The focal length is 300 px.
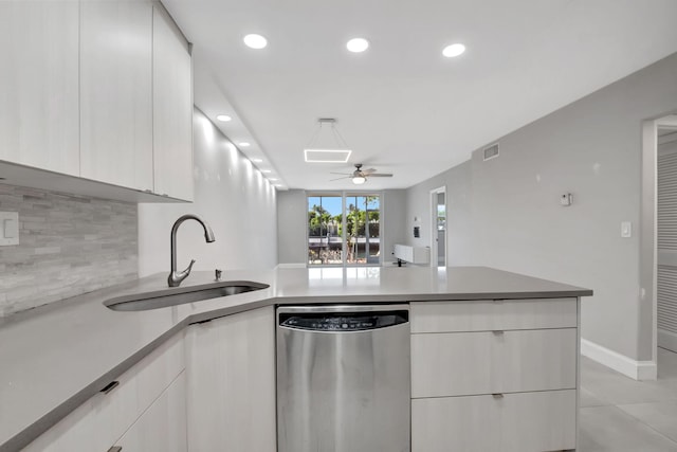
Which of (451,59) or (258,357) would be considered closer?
(258,357)

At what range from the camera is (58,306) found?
1248mm

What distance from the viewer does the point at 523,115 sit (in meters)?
3.60

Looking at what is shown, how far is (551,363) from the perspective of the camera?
1.49 m

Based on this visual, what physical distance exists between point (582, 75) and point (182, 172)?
3.38 metres

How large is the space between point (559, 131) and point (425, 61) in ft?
7.03

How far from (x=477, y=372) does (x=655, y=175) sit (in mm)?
2607

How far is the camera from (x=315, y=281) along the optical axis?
176 centimetres

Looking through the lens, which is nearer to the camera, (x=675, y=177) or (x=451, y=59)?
(x=451, y=59)

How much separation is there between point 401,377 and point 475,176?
4.62m

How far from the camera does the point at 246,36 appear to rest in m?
2.00

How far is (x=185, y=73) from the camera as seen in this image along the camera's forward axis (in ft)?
6.36

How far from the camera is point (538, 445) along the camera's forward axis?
1487 mm

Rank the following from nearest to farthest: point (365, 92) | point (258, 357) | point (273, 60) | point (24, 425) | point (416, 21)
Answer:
point (24, 425), point (258, 357), point (416, 21), point (273, 60), point (365, 92)

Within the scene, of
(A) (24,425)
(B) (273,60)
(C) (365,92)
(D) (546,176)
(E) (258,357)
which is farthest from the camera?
(D) (546,176)

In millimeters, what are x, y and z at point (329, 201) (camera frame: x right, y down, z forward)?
(-311, -842, 10281)

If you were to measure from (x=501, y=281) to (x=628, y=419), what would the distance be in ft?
4.77

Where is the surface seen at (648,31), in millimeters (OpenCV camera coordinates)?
(2126, -1333, 2035)

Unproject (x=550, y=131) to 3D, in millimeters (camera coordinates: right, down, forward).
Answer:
(2520, -1118, 3531)

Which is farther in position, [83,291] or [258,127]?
[258,127]

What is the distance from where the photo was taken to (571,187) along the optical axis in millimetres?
3268

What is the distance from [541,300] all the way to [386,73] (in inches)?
80.2

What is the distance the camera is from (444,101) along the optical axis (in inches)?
122
